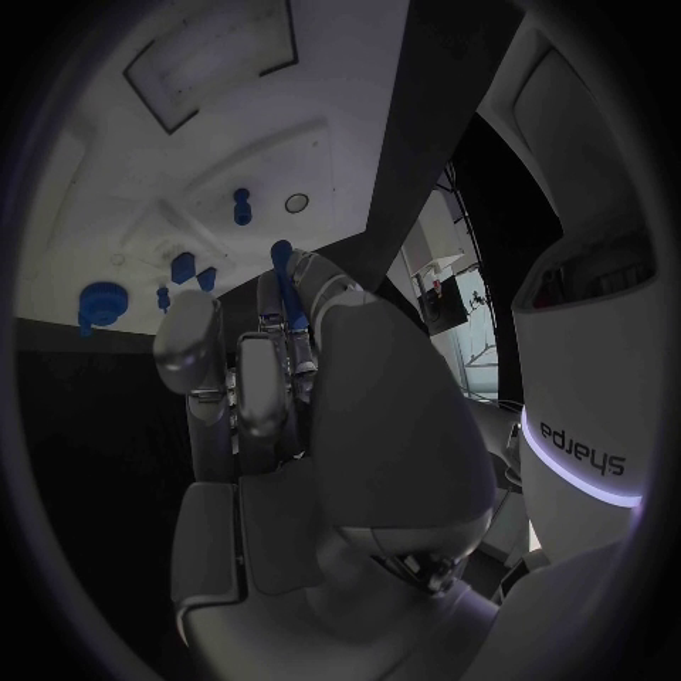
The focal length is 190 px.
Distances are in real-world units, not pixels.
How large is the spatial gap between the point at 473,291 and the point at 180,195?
3687mm

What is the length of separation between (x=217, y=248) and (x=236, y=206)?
0.066 metres

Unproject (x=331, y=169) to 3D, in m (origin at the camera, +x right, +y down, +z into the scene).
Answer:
(-0.003, -0.113, 0.135)

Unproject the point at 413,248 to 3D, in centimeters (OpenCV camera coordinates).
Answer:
(64.0, -59.5, 142.9)

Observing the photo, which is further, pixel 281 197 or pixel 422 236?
pixel 422 236

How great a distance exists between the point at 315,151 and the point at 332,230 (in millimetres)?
114

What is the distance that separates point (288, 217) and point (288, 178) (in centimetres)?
4.5

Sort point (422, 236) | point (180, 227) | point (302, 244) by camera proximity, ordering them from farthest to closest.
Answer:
1. point (422, 236)
2. point (302, 244)
3. point (180, 227)

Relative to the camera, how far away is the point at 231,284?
0.792ft

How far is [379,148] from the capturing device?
12.9cm

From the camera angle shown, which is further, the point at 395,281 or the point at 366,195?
the point at 395,281

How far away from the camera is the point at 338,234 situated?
0.241 metres

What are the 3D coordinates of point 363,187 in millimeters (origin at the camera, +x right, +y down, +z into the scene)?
(29, -125, 173)

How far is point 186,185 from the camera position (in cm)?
9.1

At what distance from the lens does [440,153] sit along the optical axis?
149mm

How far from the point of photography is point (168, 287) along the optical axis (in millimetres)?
167

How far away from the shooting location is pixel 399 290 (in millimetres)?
1482

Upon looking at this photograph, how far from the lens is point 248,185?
0.116 metres

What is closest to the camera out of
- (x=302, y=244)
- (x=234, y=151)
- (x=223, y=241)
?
(x=234, y=151)

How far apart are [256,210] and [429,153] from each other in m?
0.176

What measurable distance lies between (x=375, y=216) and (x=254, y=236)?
154 millimetres

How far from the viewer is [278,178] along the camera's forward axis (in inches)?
4.80

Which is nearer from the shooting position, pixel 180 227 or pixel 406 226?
pixel 180 227
